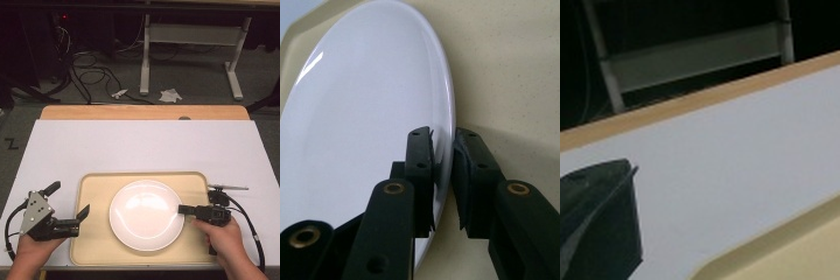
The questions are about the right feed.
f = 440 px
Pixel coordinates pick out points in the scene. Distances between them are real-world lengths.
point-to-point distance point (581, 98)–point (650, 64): 1 foot
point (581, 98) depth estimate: 6 feet
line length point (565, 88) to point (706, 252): 5 feet
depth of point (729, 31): 6 feet
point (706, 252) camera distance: 1 foot
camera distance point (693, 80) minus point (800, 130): 5 feet
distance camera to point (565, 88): 6 feet
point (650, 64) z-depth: 6 feet
